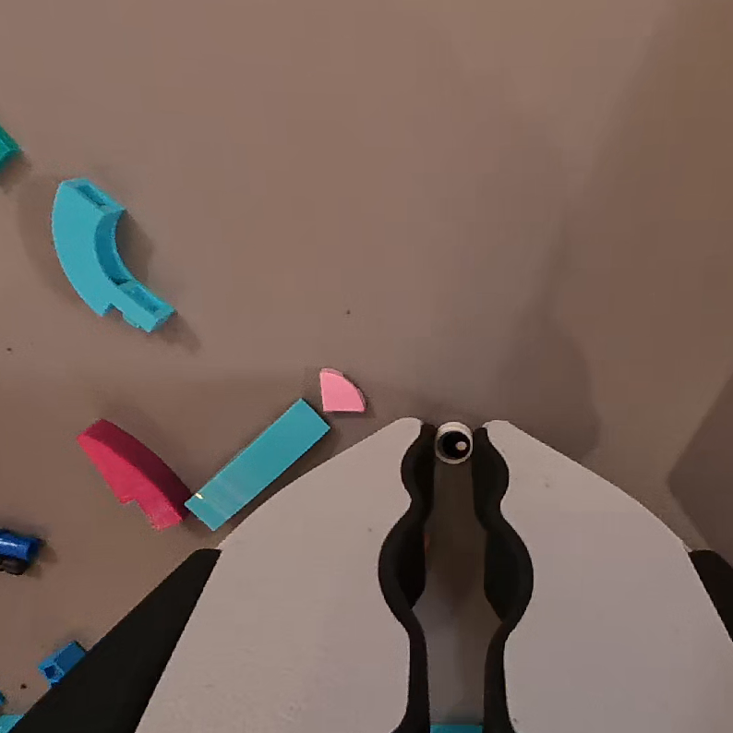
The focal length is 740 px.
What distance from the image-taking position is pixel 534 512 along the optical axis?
0.322 feet

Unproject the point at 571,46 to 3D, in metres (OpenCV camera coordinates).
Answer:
(0.034, -0.049, 0.122)

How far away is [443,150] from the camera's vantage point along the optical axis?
13.1 cm

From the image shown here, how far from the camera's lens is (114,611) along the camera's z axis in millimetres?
174

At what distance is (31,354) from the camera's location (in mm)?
157

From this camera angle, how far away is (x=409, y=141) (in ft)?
0.431

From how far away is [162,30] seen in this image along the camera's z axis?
0.439 feet

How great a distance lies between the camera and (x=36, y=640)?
18.0cm

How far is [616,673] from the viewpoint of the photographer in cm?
7.1

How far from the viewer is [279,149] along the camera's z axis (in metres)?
0.136
